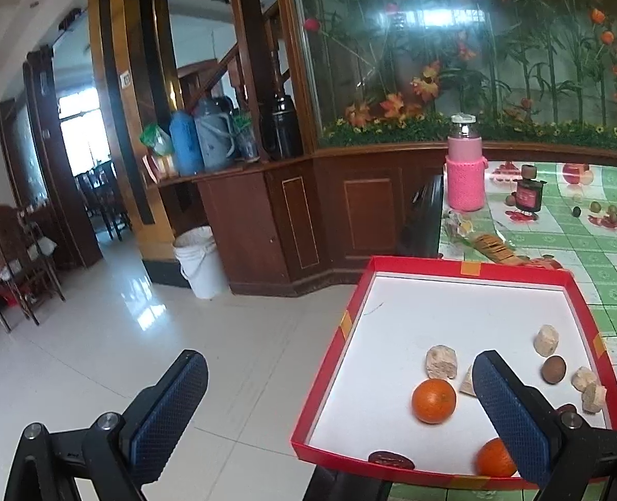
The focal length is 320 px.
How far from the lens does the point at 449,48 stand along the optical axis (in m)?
1.091

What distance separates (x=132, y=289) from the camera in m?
2.209

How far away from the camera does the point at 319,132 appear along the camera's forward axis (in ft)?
4.847

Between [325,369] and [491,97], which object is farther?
[491,97]

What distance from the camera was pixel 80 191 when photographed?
10.616ft

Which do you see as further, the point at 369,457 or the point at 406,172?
the point at 406,172

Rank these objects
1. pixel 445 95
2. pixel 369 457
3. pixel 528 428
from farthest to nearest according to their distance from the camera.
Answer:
pixel 445 95, pixel 369 457, pixel 528 428

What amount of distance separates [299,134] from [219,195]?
1.639 feet

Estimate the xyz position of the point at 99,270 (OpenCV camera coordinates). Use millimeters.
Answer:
(-2126, 179, 2731)

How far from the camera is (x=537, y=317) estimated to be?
0.909 feet

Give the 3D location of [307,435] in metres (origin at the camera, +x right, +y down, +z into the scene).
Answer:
(-0.003, 0.139, 0.213)

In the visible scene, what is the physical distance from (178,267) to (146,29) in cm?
161.7

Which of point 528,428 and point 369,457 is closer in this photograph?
point 528,428

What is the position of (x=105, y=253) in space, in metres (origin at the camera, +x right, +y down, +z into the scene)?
(-2.329, 0.012, 3.117)

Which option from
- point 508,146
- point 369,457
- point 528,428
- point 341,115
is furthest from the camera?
point 341,115

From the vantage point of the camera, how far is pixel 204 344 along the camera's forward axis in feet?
4.934

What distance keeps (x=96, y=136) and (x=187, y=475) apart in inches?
177.83

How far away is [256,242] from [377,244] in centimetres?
61.9

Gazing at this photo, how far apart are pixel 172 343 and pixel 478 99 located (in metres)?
1.937

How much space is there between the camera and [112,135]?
1727mm

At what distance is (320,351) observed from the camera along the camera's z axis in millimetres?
1323

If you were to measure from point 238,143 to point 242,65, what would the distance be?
402mm

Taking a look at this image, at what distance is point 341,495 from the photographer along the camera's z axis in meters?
0.176
